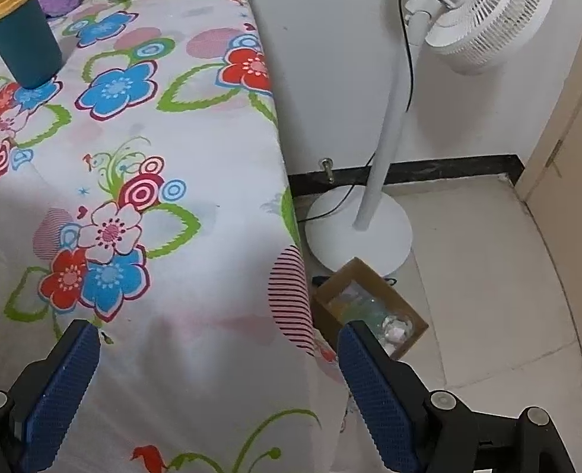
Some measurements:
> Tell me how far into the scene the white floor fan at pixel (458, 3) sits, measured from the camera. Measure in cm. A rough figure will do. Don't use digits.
forty-five centimetres
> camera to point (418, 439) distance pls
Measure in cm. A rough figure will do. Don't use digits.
seven centimetres
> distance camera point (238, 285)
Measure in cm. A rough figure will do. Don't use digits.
eighteen centimetres
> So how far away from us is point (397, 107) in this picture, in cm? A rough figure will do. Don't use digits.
sixty-seven centimetres
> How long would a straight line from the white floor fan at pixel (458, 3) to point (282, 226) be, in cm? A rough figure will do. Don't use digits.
fifty-two centimetres
